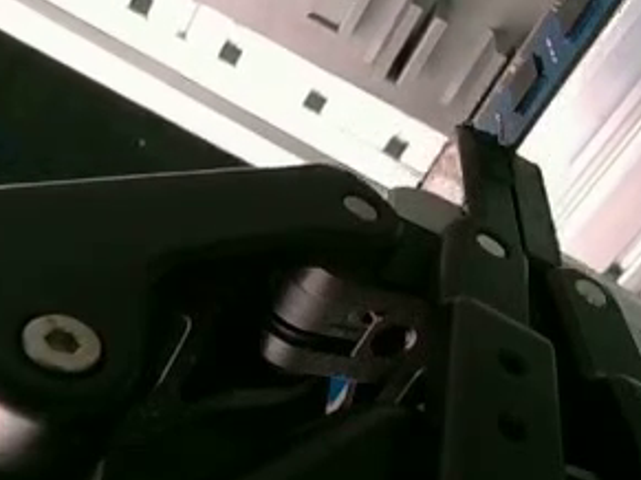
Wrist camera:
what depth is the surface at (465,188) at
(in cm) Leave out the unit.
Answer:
14.5
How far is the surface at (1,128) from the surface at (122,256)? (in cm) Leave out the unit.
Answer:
130.9
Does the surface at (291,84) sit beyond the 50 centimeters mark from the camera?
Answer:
No.
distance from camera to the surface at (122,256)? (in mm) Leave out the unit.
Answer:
89
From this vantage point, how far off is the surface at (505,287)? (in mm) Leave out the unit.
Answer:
115
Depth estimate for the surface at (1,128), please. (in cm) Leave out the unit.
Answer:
131.3
